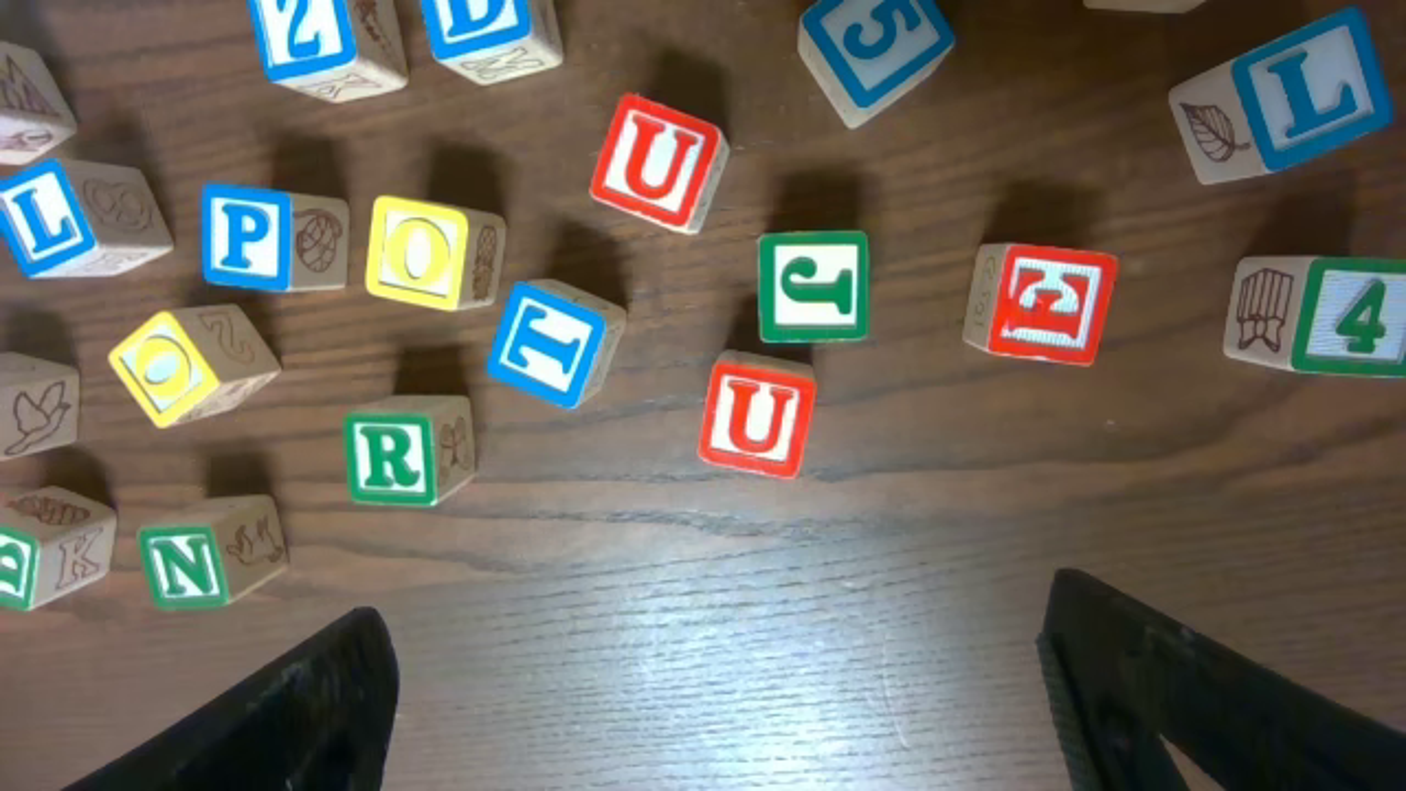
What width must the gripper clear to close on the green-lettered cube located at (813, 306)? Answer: 30 millimeters
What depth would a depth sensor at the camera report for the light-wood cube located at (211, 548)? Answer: 239 millimeters
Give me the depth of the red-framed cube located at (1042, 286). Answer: 191 millimeters
